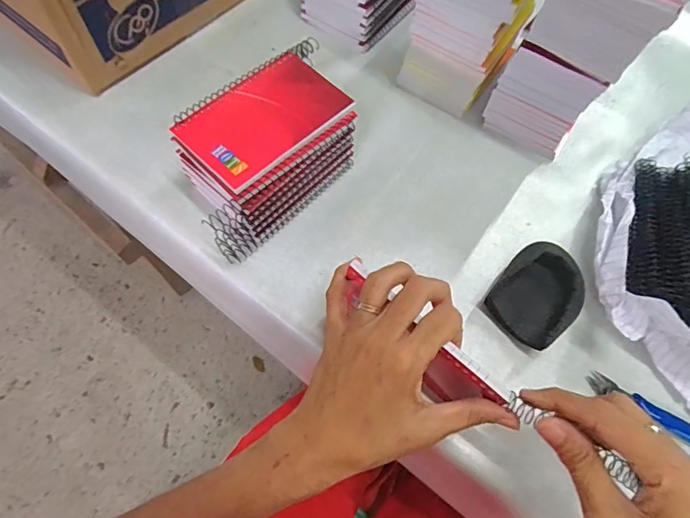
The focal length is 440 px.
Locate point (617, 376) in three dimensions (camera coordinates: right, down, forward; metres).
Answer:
(0.222, 0.095, 0.363)

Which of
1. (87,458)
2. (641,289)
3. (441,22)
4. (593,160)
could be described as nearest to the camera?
(641,289)

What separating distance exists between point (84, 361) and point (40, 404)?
12.0 cm

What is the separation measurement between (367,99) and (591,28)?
21.3cm

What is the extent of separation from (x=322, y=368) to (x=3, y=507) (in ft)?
3.325

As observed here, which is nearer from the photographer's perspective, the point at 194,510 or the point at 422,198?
the point at 194,510

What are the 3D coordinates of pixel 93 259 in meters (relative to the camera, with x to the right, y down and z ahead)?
(-0.652, 0.001, 1.125)

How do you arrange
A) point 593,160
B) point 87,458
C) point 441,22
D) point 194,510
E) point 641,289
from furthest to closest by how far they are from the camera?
point 87,458
point 593,160
point 441,22
point 641,289
point 194,510

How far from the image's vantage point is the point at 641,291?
341mm

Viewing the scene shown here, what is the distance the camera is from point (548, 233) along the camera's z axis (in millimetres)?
419

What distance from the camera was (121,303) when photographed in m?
1.096

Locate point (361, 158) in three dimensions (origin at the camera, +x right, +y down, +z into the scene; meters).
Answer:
(0.017, -0.100, 0.436)

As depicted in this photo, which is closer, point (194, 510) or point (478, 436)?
point (194, 510)

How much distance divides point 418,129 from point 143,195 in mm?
280

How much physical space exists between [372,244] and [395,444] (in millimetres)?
175

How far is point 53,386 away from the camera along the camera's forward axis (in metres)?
1.003

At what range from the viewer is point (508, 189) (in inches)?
16.97

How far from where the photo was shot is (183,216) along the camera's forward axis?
1.296ft

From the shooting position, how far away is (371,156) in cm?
44.0

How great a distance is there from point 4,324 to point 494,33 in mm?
1194

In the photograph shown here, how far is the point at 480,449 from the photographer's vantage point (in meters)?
0.340

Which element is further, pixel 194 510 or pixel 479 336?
pixel 479 336

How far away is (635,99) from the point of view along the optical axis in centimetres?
49.4
